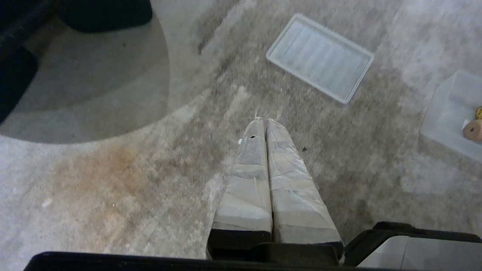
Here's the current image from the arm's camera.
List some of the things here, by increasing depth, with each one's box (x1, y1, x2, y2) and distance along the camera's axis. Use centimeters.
1. clear plastic container: [420, 70, 482, 162], 67.5 cm
2. clear plastic container: [266, 14, 374, 104], 70.2 cm

